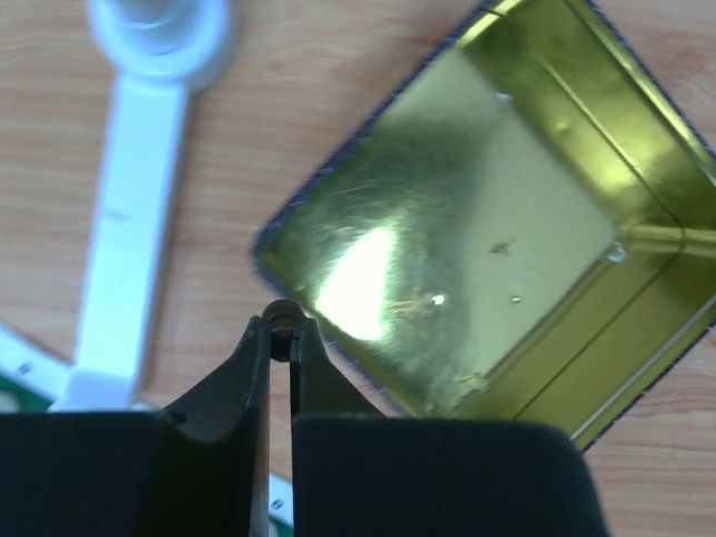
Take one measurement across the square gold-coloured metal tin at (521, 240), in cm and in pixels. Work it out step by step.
True size: about 18.0 cm
Edge pixels: (378, 384), (666, 96)
Apparent size = sqrt((666 - 378)^2 + (384 - 96)^2) = 407 px
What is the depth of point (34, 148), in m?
0.228
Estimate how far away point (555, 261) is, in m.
0.254
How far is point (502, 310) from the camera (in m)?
0.255
